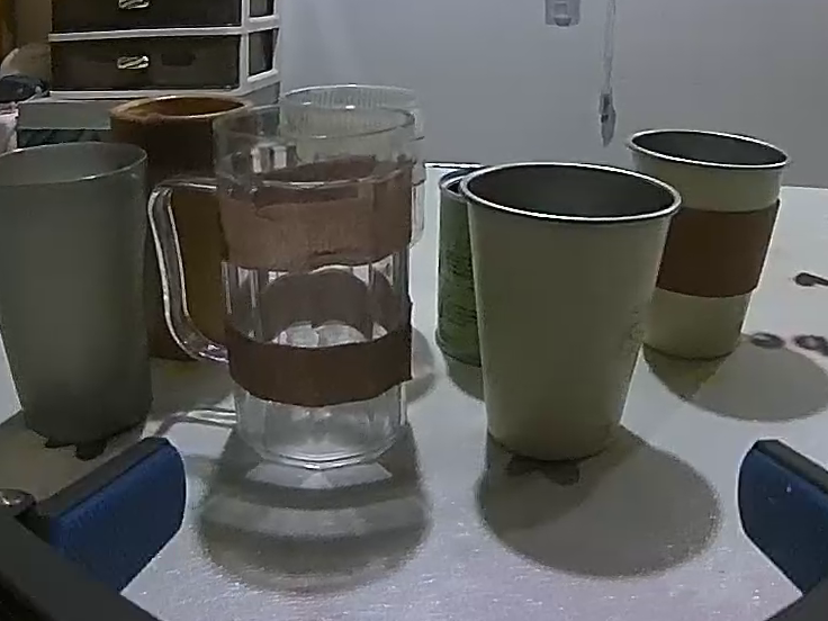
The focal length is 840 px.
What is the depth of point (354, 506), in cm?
29.6
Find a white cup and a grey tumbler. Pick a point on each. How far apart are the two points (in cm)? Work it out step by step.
White cup: pixel (566, 244), depth ~ 29.1 cm
Grey tumbler: pixel (60, 214), depth ~ 29.1 cm
Difference in the image plane ~ 18.8 cm
Depth difference = 29.1 - 29.1 = 0.0 cm
Straight-line distance = sqrt(difference in the image plane**2 + depth difference**2) = sqrt(18.8**2 + 0.0**2) = 18.8 cm
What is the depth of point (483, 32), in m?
1.341
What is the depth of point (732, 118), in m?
1.331
